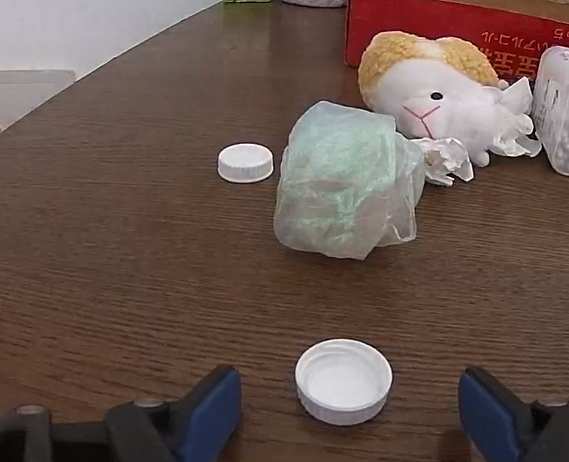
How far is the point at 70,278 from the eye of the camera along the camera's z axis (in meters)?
0.217

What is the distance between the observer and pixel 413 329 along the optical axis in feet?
0.632

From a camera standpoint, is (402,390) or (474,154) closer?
(402,390)

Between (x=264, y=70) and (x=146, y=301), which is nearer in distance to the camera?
(x=146, y=301)

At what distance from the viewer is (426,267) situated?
0.224 metres

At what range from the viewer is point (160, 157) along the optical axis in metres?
0.311

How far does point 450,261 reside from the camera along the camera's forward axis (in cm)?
22.8

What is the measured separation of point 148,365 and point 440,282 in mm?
120

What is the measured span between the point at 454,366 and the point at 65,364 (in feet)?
0.450

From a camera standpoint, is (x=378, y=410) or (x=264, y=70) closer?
(x=378, y=410)

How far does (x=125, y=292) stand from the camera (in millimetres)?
210

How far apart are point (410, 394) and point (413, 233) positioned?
66mm

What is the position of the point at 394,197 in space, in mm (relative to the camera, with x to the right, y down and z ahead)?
(40, -13, 197)

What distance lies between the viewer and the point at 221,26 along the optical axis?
0.618 m

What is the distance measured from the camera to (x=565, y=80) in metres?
0.281

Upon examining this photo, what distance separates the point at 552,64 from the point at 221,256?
0.806 feet

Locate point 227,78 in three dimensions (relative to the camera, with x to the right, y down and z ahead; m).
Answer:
(-0.049, -0.126, 0.437)

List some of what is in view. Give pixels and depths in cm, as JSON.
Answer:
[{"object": "brown tabletop", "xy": [64, 266], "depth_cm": 22.4}, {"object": "crumpled plastic bag", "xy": [344, 189], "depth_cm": 19.7}, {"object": "red cardboard box", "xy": [501, 30], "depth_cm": 41.3}, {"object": "crumpled tissue", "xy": [447, 160], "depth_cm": 26.7}]
